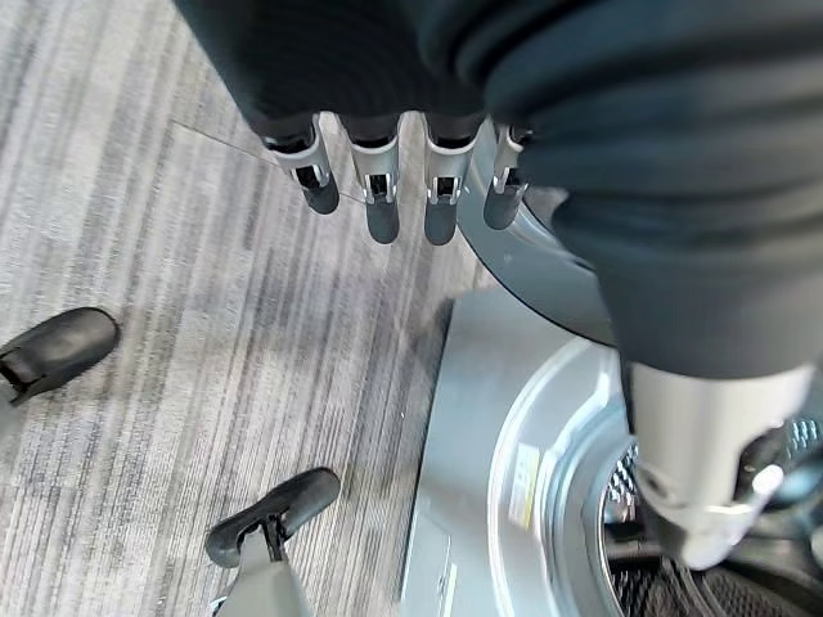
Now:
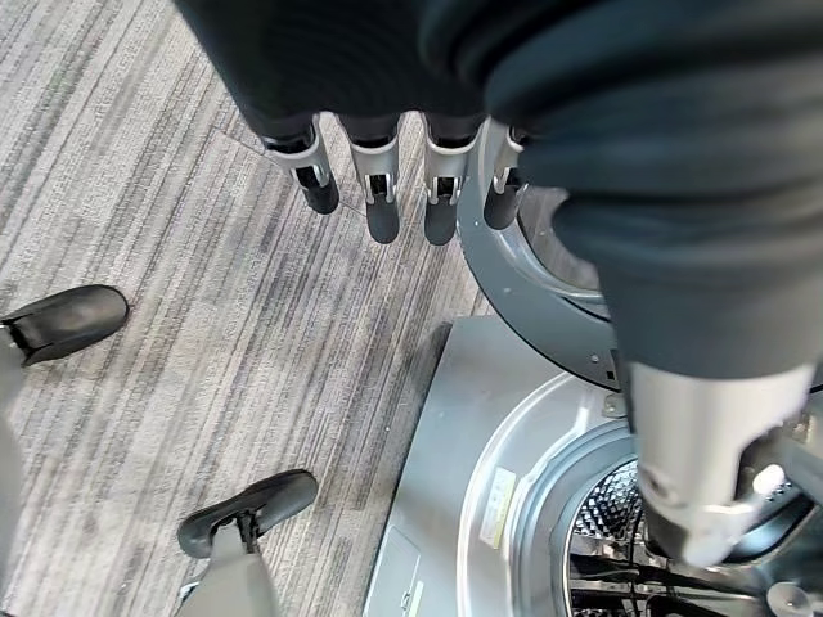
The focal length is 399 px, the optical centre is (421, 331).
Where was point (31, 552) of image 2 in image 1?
[63, 582]
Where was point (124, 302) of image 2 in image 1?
[111, 322]
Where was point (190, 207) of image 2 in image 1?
[163, 212]
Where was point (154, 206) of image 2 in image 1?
[125, 216]
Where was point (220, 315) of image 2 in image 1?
[213, 322]
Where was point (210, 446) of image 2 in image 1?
[225, 456]
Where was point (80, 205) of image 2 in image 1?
[47, 226]
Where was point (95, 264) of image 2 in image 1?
[75, 286]
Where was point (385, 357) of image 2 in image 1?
[390, 343]
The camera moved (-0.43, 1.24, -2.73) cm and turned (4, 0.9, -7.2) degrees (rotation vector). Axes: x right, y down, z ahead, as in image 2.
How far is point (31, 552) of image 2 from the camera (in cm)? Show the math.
Same point in image 1: (63, 582)
Lens distortion: small
Without the rotation = (63, 582) rotated by (-4, -0.9, 7.2) degrees = (3, 576)
Shift in x = 3 - 31 = -28 px
Pixels from centre = 3 - 421 = -418 px
Depth = (focal length × move right - pixels from centre × move ahead) / shift = (399 × (-0.43) - (-418) × (-2.73)) / (-28) = (-171.57 - 1141.14) / (-28) = -1312.71 / (-28) = 46.9 cm
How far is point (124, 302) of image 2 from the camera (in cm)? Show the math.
Same point in image 1: (111, 322)
Lens distortion: small
Without the rotation = (111, 322) rotated by (-4, -0.9, 7.2) degrees = (104, 310)
Shift in x = 104 - 124 = -20 px
Pixels from centre = 104 - 421 = -317 px
Depth = (focal length × move right - pixels from centre × move ahead) / shift = (399 × (-0.43) - (-317) × (-2.73)) / (-20) = (-171.57 - 865.41) / (-20) = -1036.98 / (-20) = 51.8 cm
